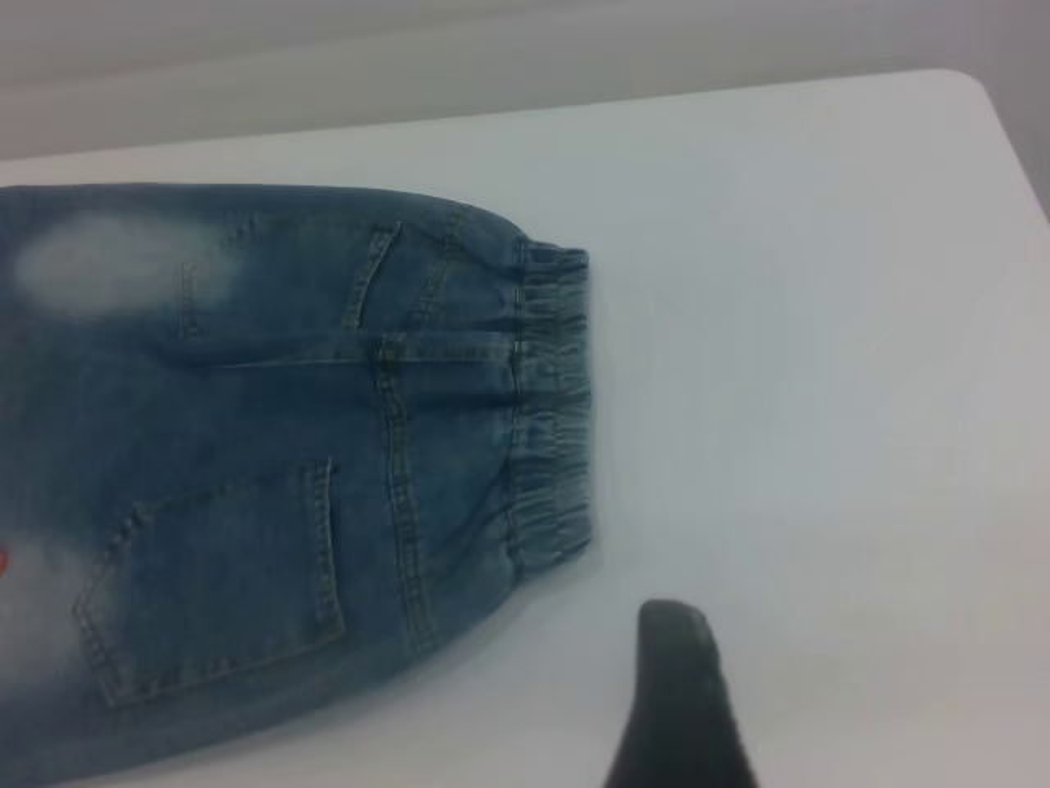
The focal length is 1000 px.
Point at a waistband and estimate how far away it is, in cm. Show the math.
Position in the image: (548, 412)
Opposite edges: (517, 410), (589, 410)
Apparent size = 589 − 517 = 72 px
Real size ≈ 3.9 cm
Distance from the camera = focal length × real size ÷ apparent size = 1000 × 3.9 ÷ 72 = 54.2 cm
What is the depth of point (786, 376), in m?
0.55
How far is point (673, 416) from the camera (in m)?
0.54
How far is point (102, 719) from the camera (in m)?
0.46
